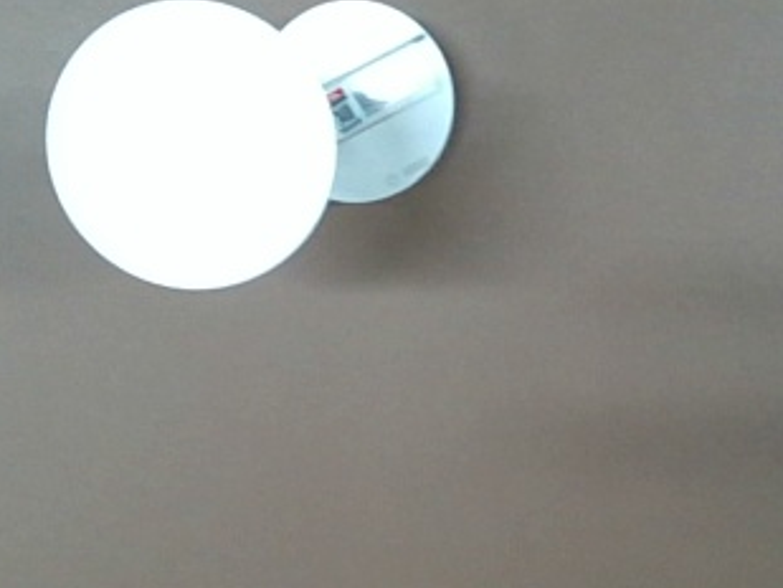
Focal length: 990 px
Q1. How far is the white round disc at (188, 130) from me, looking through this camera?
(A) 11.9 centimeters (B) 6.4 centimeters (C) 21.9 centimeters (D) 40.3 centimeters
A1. (D)

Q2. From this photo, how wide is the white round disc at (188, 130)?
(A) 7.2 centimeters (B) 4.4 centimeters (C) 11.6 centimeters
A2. (C)

